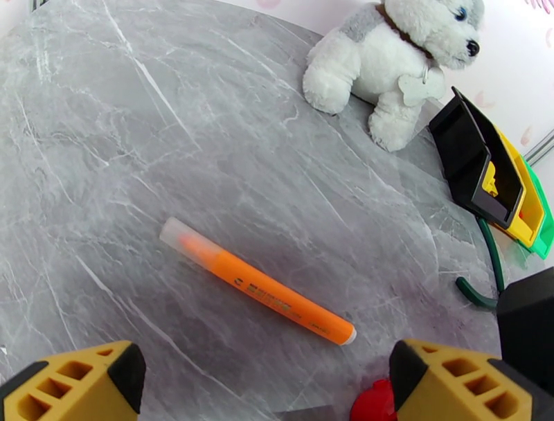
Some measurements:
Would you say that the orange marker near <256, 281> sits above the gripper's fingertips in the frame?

Yes.

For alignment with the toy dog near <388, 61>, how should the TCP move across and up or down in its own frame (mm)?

Right: 110 mm / up: 109 mm.

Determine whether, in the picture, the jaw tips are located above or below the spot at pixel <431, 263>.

Below.

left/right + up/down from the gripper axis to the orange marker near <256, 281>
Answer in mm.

Left: 9 mm / down: 20 mm.

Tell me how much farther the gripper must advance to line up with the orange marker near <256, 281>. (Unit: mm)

67 mm.

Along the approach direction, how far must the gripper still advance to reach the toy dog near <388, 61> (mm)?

207 mm.

